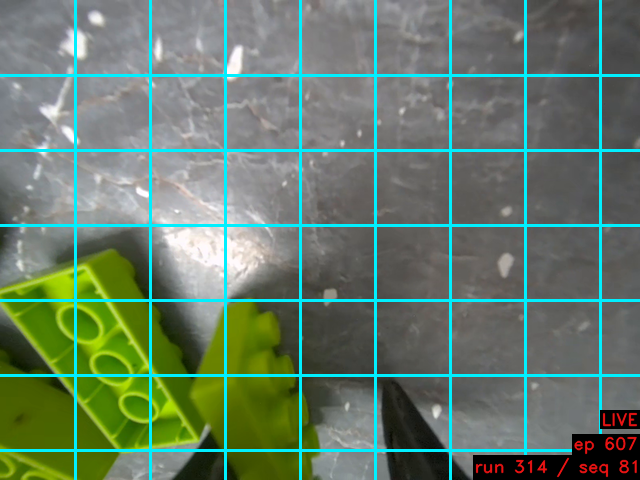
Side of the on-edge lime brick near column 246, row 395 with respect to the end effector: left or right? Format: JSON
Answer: {"result": "left"}
